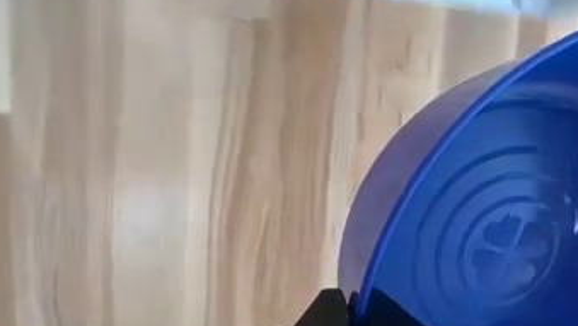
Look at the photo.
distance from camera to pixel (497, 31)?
In this image, the depth of pixel (497, 31) is roughly 313 millimeters.

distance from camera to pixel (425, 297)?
In this image, the depth of pixel (425, 297) is roughly 137 millimeters.

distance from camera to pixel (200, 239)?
In this image, the depth of pixel (200, 239) is roughly 299 millimeters.

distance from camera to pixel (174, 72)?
In this image, the depth of pixel (174, 72) is roughly 289 millimeters.

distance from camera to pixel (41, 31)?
In this image, the depth of pixel (41, 31) is roughly 277 millimeters.

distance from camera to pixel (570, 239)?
In this image, the depth of pixel (570, 239) is roughly 144 millimeters.

